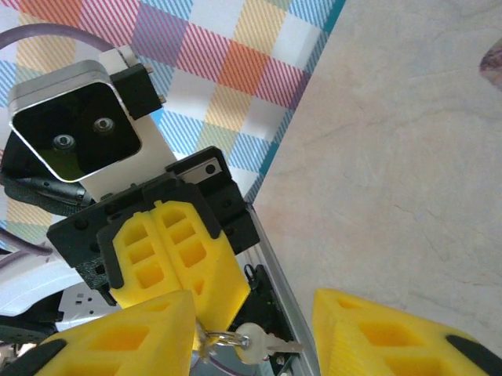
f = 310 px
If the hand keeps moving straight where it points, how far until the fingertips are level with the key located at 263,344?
0.7cm.

